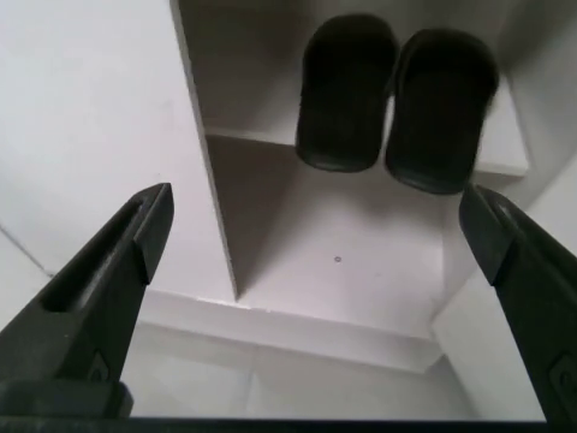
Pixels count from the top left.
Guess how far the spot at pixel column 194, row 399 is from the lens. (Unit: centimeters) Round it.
59 centimeters
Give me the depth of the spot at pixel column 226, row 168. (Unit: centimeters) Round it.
63 centimeters
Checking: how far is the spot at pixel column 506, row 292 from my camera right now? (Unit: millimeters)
101 millimeters
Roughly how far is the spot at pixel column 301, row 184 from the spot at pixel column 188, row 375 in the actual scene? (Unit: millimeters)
345 millimeters
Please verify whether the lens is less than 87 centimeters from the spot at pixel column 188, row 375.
Yes
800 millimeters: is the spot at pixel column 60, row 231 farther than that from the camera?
No
